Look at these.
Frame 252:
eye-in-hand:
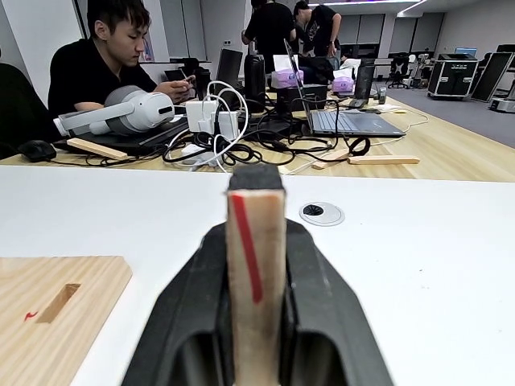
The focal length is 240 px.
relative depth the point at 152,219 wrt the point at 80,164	-21 cm
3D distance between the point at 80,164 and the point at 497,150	91 cm
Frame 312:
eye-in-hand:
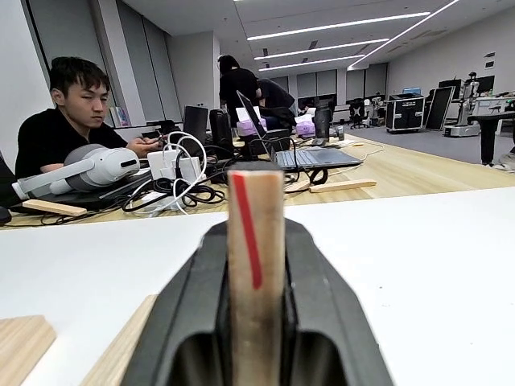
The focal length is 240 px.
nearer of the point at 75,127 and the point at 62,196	the point at 62,196
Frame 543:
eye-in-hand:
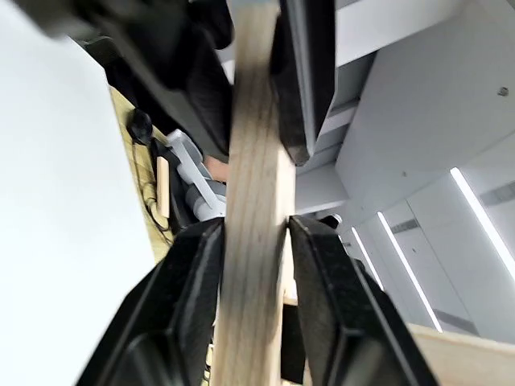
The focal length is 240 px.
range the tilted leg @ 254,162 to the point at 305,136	2 cm
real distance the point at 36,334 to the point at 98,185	21 cm
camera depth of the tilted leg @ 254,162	9 cm
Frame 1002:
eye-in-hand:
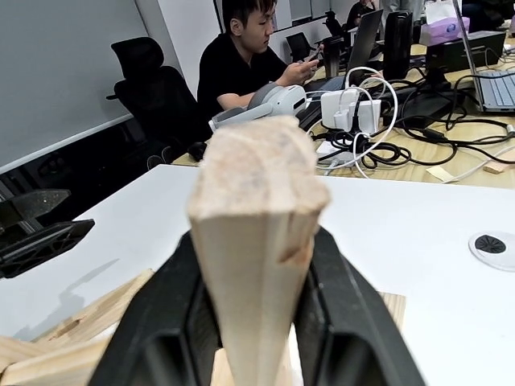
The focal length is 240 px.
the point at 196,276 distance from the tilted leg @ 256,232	2 cm
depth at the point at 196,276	6 cm
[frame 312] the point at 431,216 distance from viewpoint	31 cm
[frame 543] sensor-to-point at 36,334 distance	20 cm
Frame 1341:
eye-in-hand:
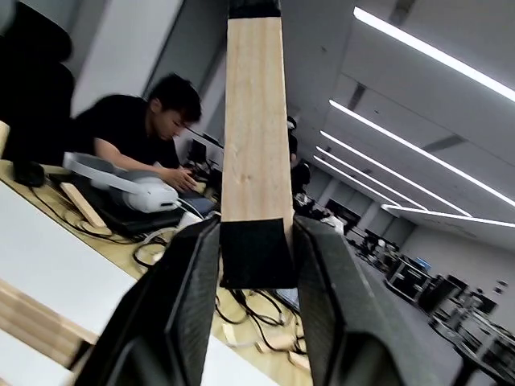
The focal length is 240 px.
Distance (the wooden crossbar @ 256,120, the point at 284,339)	54 cm
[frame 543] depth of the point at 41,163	27 cm
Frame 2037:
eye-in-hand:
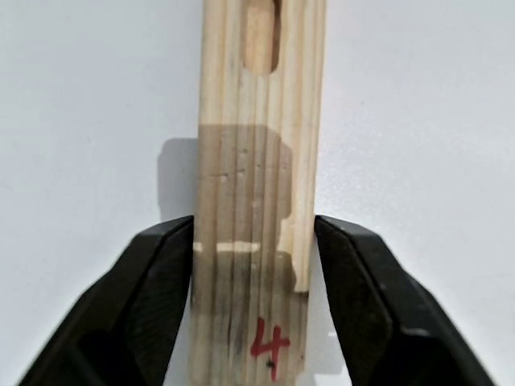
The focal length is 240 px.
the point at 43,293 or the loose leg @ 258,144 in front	the loose leg @ 258,144
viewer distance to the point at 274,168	8 cm
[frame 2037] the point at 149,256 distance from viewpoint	6 cm
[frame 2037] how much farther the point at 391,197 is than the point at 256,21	2 cm
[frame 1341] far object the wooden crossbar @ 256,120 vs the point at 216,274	the wooden crossbar @ 256,120
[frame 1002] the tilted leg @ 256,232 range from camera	5 cm
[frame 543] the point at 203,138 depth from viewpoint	9 cm
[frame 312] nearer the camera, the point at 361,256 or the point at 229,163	the point at 361,256
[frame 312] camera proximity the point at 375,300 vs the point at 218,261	the point at 218,261
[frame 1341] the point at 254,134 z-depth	11 cm
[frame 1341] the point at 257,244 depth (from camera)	10 cm
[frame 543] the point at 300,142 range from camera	9 cm
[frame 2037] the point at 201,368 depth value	8 cm
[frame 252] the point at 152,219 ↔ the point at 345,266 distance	24 cm
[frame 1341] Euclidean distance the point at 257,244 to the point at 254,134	5 cm
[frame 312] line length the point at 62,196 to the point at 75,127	56 cm
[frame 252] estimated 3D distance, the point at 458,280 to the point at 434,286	3 cm
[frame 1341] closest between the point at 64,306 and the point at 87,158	the point at 64,306
